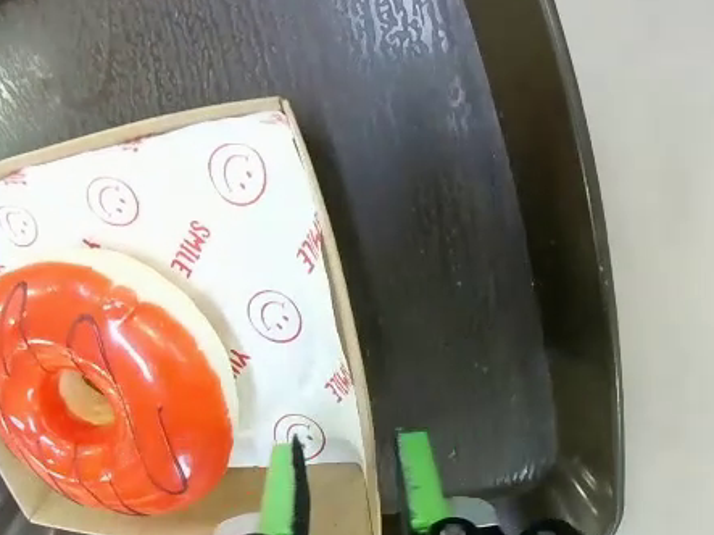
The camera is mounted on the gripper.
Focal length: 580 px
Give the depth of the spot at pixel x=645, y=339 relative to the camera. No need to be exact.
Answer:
About 39 cm
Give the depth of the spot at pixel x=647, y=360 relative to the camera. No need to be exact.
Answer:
About 39 cm
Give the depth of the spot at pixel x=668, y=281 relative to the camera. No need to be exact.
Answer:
About 37 cm
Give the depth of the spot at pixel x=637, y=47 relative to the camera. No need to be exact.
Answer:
About 32 cm
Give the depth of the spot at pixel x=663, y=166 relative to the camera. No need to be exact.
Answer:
About 35 cm
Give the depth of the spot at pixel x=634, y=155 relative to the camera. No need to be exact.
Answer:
About 35 cm
